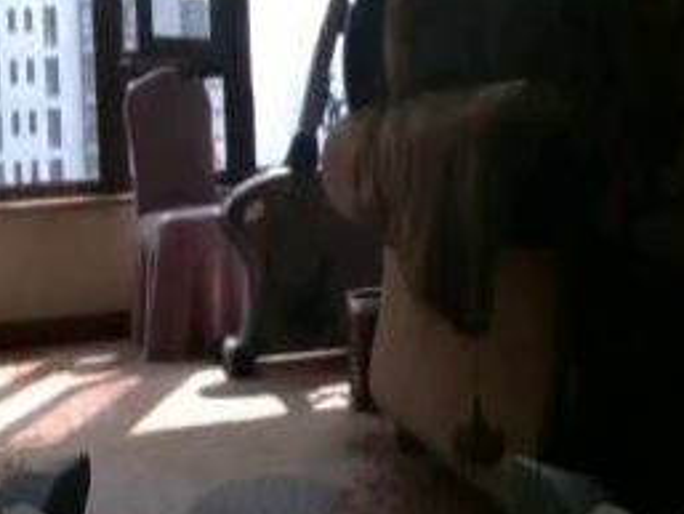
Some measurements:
Prompt: Could you estimate how far the point at (x=632, y=11) is from the camera? Use a full sentence.
Response: The point at (x=632, y=11) appears at a camera distance of 2.15 m.

Prompt: What depth does the camera see the point at (x=256, y=238) at? Use a full sentence.
Response: The point at (x=256, y=238) appears at a camera distance of 3.06 m.

Prompt: Depth to the point at (x=448, y=107), please. Use a full sentence.
Response: The range from the camera to the point at (x=448, y=107) is 1.55 m.

Prompt: How far off is the point at (x=669, y=150) from whoever took this picture? Use a full sentence.
Response: From the viewpoint of this photo, the point at (x=669, y=150) is 2.14 m away.

Prompt: How far is the point at (x=682, y=257) from where the picture was taken? Use a full sentence.
Response: From where the picture was taken, the point at (x=682, y=257) is about 1.51 m away.

Prompt: how far between the point at (x=632, y=11) and the point at (x=46, y=86)
Use a full sentence.
Response: The straight-line distance between the point at (x=632, y=11) and the point at (x=46, y=86) is 2.52 m.

Prompt: Q: distance between the point at (x=448, y=107) and the point at (x=669, y=150)? Use a full sentence.
Response: The distance of the point at (x=448, y=107) from the point at (x=669, y=150) is about 0.83 m.

